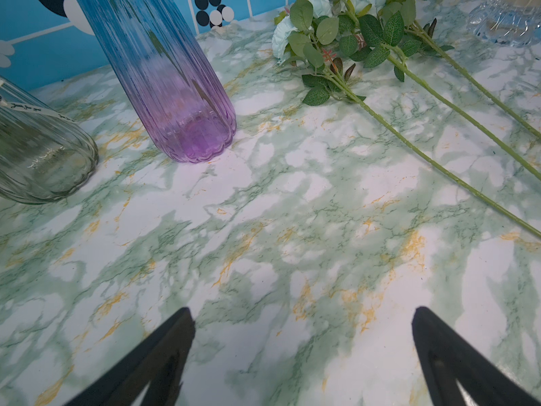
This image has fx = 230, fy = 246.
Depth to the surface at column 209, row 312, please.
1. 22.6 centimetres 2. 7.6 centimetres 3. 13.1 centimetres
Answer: 1
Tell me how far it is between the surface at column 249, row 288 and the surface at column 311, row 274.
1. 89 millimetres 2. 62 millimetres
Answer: 2
